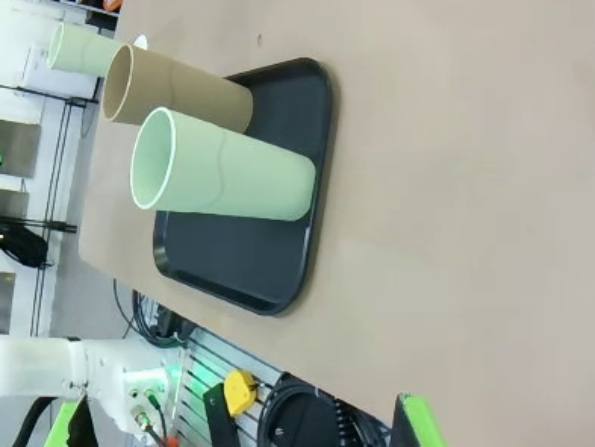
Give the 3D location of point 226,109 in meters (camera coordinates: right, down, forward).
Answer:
(-0.077, -0.127, 0.599)

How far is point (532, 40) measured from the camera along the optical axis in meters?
0.360

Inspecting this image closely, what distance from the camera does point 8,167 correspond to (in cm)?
375.1

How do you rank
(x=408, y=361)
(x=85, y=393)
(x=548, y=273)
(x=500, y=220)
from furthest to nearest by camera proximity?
(x=85, y=393), (x=408, y=361), (x=500, y=220), (x=548, y=273)

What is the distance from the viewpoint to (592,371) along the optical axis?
0.297 m

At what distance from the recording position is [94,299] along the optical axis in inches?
133.98

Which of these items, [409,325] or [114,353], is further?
[114,353]

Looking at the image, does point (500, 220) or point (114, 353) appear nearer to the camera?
point (500, 220)

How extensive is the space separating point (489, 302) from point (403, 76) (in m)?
0.206

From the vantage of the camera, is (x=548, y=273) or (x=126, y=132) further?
(x=126, y=132)

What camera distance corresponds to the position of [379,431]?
1.957 feet

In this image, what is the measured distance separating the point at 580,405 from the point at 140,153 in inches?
15.87

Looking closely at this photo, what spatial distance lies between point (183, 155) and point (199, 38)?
422 mm

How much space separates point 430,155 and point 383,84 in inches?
3.51

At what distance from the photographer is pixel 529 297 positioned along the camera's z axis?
0.342 meters

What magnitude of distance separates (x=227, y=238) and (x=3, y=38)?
3.918m

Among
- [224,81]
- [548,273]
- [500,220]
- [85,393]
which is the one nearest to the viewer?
[548,273]

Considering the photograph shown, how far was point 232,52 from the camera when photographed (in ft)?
2.266

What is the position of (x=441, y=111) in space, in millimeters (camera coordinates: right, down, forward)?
(115, -89, 420)

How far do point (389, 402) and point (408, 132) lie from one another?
218 millimetres

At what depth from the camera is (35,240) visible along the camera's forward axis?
3.809 m

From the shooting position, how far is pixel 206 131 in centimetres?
44.3

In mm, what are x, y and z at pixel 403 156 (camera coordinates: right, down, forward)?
(88, -55, 447)
